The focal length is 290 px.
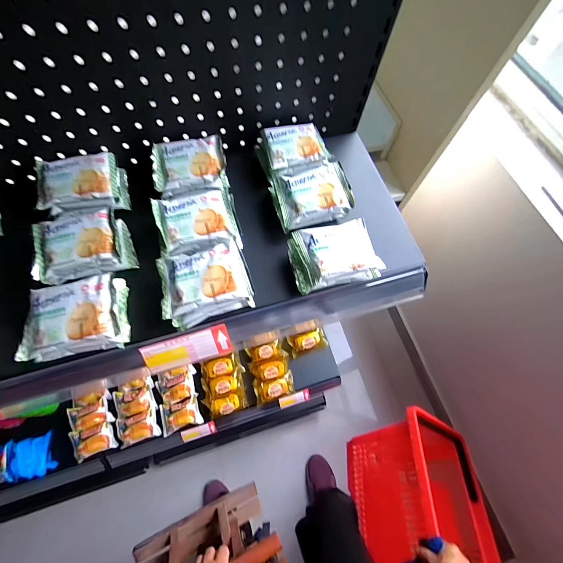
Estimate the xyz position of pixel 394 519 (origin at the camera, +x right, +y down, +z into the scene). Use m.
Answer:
(0.254, 0.537, 0.645)

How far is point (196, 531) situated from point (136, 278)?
68.5cm

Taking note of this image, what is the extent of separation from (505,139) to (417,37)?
1.053 ft

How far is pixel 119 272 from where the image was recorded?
1.071ft

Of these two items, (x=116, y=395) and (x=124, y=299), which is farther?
(x=116, y=395)

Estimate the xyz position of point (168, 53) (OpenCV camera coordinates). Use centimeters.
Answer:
(-4.9, -9.8, 12.3)

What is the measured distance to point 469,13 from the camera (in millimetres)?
473

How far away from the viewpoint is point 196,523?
0.689 meters

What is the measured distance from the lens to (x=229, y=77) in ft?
0.460

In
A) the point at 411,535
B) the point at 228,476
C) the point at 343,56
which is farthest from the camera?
the point at 228,476

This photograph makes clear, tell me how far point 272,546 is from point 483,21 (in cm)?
96.0

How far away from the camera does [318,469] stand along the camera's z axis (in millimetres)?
1036

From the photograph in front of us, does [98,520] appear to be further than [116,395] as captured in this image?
Yes

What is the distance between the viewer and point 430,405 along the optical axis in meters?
1.133

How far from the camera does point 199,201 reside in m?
0.334

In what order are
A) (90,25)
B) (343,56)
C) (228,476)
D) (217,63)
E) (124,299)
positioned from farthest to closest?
(228,476)
(343,56)
(124,299)
(217,63)
(90,25)

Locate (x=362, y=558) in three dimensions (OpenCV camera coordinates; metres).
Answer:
(0.149, 0.511, 0.529)

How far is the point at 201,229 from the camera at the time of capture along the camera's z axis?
0.319m

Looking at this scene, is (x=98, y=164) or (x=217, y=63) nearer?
(x=217, y=63)

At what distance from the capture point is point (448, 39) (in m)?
0.516

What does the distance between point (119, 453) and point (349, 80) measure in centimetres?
96.1

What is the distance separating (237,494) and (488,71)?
1.027 m

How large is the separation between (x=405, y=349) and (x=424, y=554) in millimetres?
758
